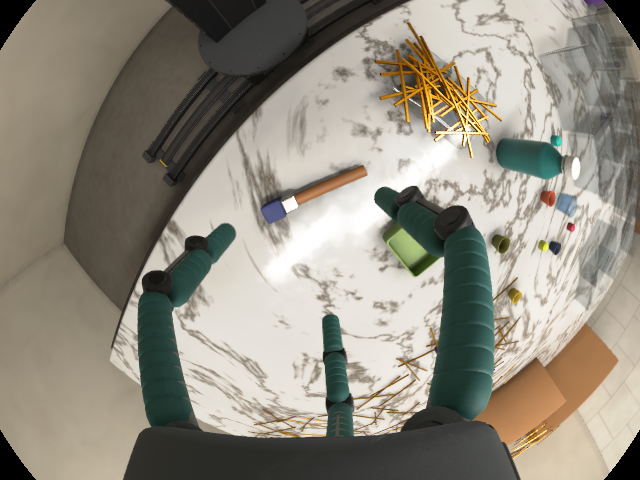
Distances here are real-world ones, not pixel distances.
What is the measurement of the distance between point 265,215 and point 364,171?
14.2 cm

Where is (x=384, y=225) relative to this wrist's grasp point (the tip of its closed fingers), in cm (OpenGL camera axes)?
(10.1, 3.5, -15.9)

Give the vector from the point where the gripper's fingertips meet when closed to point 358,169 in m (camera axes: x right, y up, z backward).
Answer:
(0.055, 0.105, -0.112)

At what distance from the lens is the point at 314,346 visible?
1.401 ft

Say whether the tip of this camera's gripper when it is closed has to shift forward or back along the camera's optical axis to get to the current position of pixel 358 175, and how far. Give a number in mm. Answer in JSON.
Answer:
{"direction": "forward", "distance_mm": 113}

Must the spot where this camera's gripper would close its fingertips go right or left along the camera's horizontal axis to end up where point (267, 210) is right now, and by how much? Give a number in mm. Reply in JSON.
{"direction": "left", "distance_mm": 63}

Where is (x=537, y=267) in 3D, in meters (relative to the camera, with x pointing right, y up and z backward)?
(0.556, -0.070, -0.378)

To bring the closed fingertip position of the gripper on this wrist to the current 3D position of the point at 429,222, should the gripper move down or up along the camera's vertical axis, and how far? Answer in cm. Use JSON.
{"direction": "up", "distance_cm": 2.0}

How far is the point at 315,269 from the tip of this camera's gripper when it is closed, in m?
0.19

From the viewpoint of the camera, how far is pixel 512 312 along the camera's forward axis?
0.43 m

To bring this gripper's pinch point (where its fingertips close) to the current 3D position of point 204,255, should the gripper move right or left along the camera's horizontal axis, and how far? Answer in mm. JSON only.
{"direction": "left", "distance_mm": 58}

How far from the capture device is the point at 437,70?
0.20 meters

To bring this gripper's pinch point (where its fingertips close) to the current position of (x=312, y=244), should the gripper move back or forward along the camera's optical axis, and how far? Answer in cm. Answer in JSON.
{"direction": "forward", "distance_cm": 16.9}

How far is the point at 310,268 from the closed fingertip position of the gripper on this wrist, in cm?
18.8

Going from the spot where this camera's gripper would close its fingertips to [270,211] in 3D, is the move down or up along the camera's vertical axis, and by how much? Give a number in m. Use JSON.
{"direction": "up", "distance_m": 0.050}

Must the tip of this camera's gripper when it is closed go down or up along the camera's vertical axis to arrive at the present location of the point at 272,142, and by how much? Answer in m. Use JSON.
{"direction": "up", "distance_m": 0.143}

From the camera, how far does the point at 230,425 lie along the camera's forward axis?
65.8 cm

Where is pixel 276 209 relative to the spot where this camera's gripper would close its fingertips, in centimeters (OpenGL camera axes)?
(-5.1, 5.3, -11.9)
